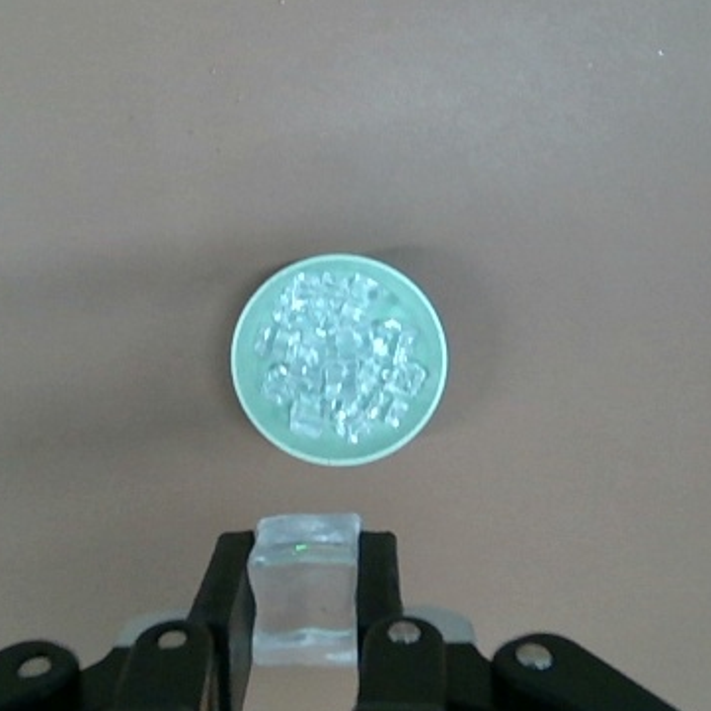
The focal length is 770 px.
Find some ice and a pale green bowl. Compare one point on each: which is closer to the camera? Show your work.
Ice: pixel (301, 567), depth ≈ 14.3 cm
Pale green bowl: pixel (411, 307), depth ≈ 49.4 cm
Comparison: 14.3 < 49.4
Answer: ice
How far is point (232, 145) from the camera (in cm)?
50.3
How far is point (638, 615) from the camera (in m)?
0.559
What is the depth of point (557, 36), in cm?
49.0
